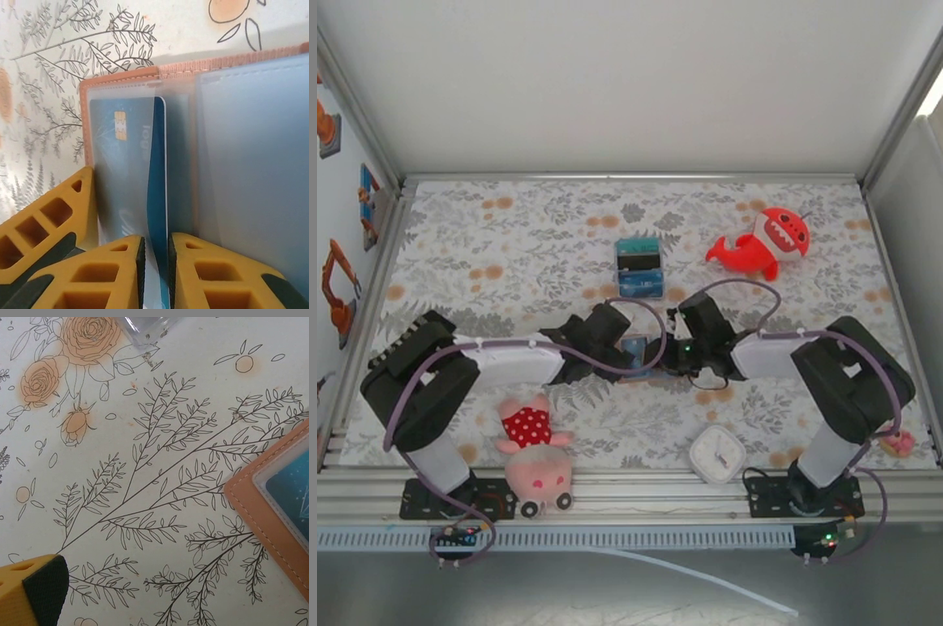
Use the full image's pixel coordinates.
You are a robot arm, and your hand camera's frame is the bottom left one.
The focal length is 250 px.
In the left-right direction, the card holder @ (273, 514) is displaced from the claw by 0.034 metres right.
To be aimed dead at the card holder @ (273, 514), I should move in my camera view up.
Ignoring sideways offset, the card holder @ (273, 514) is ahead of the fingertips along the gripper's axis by 0.015 metres.
